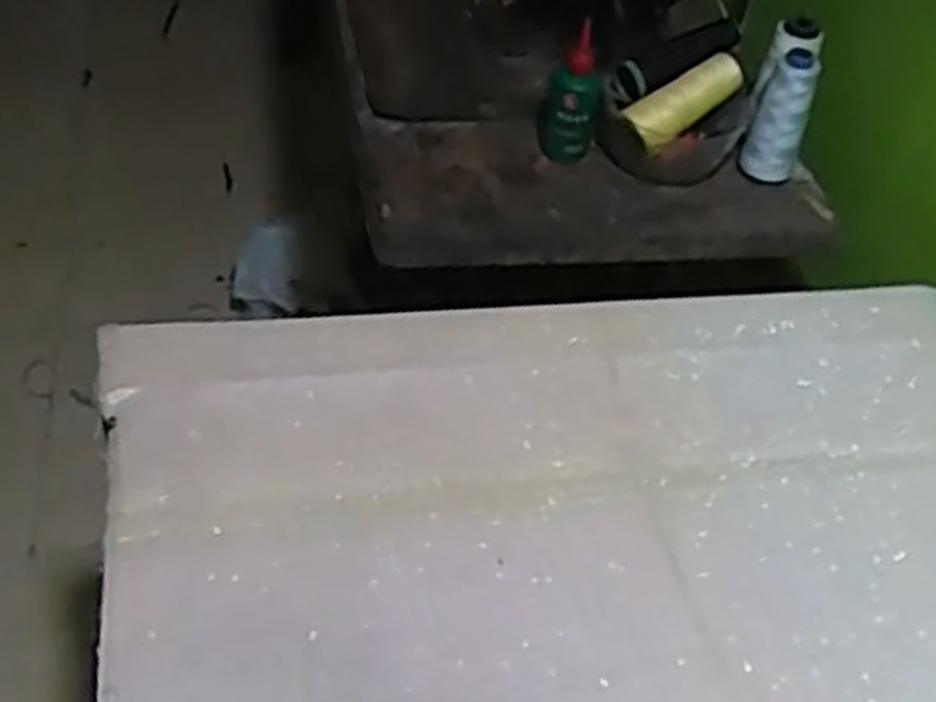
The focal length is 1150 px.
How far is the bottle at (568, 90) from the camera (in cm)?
95.3
